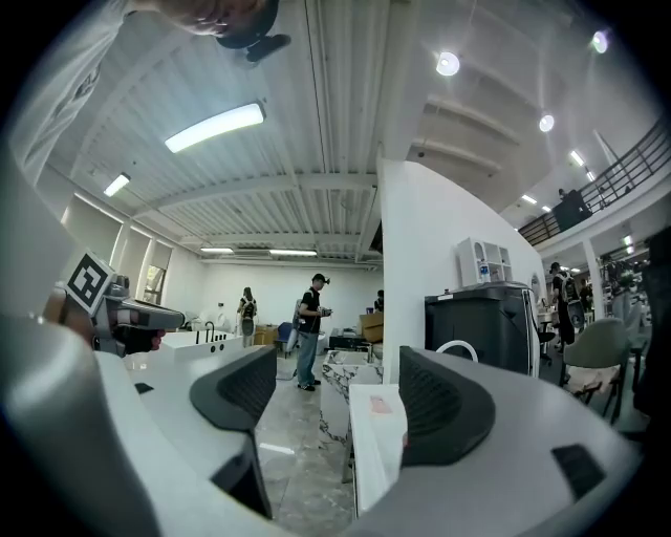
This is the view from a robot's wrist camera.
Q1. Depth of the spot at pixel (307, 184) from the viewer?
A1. approximately 6.1 ft

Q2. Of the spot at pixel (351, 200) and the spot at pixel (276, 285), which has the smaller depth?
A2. the spot at pixel (351, 200)

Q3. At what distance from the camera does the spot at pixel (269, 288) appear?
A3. approximately 15.4 ft

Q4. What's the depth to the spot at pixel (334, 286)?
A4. approximately 15.9 ft

